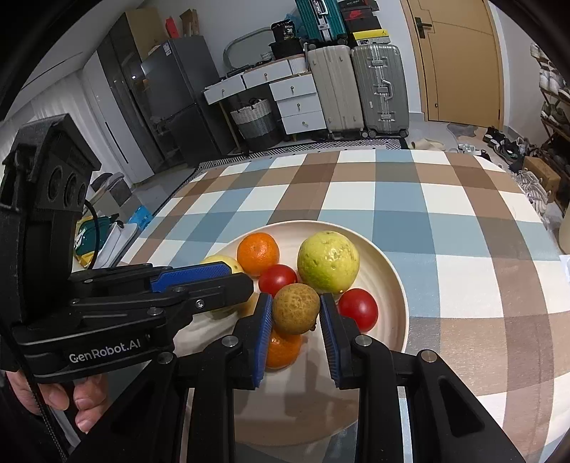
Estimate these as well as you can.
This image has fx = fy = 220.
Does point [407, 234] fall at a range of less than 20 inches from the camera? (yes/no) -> Yes.
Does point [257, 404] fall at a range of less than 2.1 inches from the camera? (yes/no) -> No.
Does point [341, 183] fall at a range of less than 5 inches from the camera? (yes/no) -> No.
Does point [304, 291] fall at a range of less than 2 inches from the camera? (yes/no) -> No.
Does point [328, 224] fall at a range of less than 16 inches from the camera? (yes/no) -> Yes.
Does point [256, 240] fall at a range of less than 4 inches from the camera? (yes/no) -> No.
